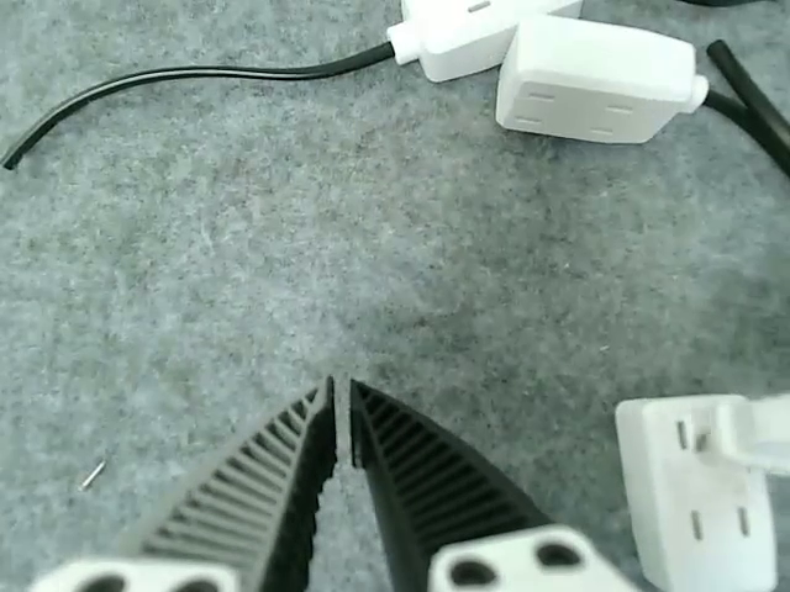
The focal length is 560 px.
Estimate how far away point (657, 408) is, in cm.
14.5
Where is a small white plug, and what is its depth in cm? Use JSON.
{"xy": [588, 80], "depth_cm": 15.0}
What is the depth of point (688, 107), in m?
0.163
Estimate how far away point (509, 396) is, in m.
0.164
